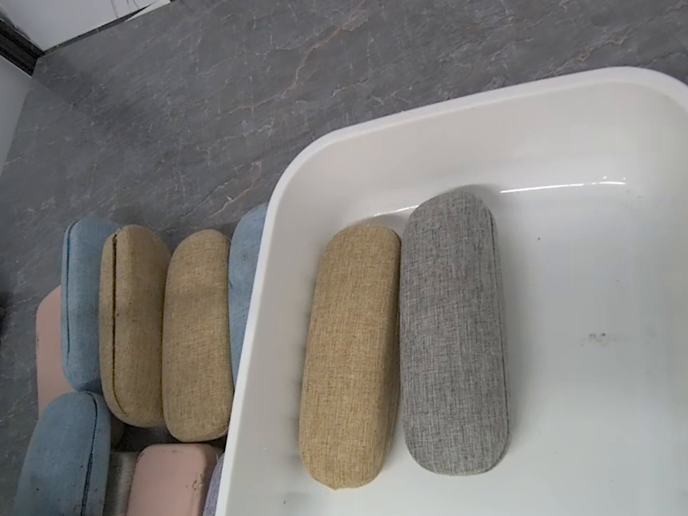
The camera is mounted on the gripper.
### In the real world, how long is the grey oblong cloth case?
Roughly 0.157 metres at its longest.

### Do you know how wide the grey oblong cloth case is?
roughly 0.059 metres

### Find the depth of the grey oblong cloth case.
The depth is 0.257 metres.

